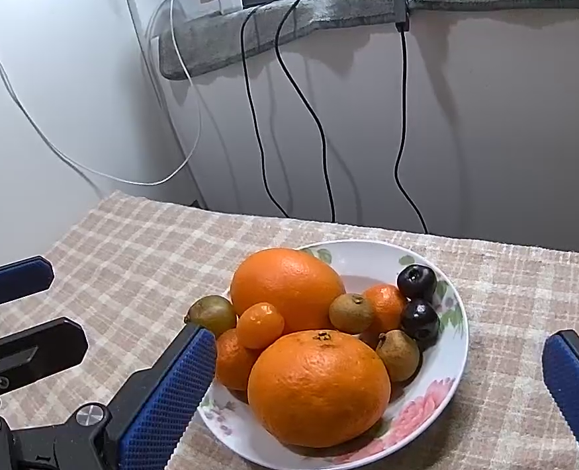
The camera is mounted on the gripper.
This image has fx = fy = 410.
Q: From the camera, how far is the point at column 529, row 14?
A: around 30.7 centimetres
Q: quick check: the point at column 229, row 43 or the point at column 171, row 415 closer to cam?
A: the point at column 171, row 415
Q: Looking at this photo, what's the depth of the point at column 259, row 149?
A: around 63.0 centimetres
Q: Need depth of the point at column 222, row 202 from the camera.
A: around 76.7 centimetres
Q: In the actual world, the point at column 529, row 14 is how far from the point at column 171, row 415?
A: around 42.8 centimetres
Q: depth of the point at column 73, row 327
A: around 13.5 centimetres
Q: How far does the point at column 460, row 267 lie from the point of view of this shot?
A: around 29.8 centimetres
Q: What is the true 3D distance from the point at column 73, row 327 to the point at column 460, row 267?
A: around 27.0 centimetres
